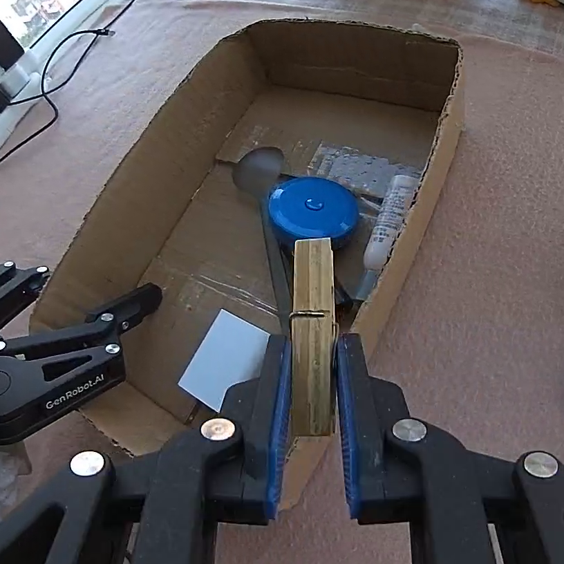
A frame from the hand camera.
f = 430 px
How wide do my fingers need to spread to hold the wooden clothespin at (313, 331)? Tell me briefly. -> Roughly 1.3 centimetres.
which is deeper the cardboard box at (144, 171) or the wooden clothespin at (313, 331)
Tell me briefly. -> It's the cardboard box.
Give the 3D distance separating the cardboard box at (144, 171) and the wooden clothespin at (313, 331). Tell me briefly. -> I'd say 18.3 centimetres.
